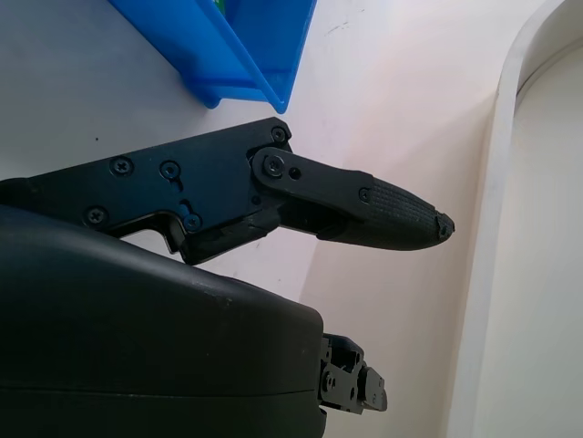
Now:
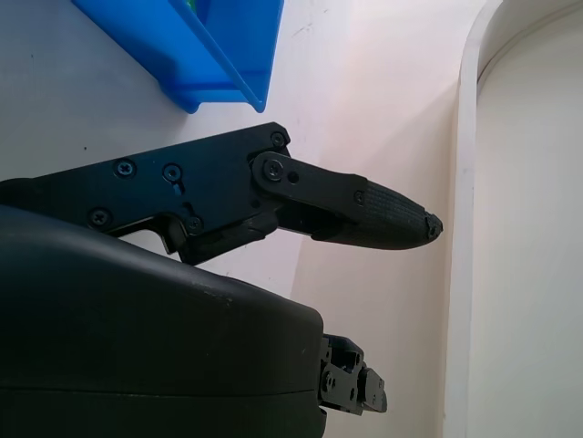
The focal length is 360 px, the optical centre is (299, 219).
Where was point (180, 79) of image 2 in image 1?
[201, 74]
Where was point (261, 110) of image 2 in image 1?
[282, 111]
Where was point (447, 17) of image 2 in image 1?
[492, 24]
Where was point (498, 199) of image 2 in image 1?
[528, 219]
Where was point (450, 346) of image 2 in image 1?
[460, 368]
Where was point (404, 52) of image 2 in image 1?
[443, 58]
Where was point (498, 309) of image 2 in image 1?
[516, 335]
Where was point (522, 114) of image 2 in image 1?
[563, 132]
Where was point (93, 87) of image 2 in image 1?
[111, 76]
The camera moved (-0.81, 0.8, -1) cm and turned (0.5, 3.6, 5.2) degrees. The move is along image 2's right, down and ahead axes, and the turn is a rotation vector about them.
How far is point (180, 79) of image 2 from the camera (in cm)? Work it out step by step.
Match in image 1: (201, 74)
Lens distortion: small
Corrected for the turn = (201, 74) rotated by (-0.5, -3.6, -5.2) degrees = (164, 85)
Disparity in x = 164 - 180 = -16 px
Pixels from centre = 164 - 299 = -135 px
Depth = (focal length * move right - pixels from centre * move ahead) / disparity = (360 * (-0.81) - (-135) * (-1)) / (-16) = (-291.6 - 135) / (-16) = -426.6 / (-16) = 26.7 cm
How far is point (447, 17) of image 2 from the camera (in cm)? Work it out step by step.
Match in image 1: (492, 24)
Lens distortion: small
Corrected for the turn = (492, 24) rotated by (-0.5, -3.6, -5.2) degrees = (446, 19)
Disparity in y = 19 - 17 = 2 px, too small to triangulate
Depth: about 86.7 cm
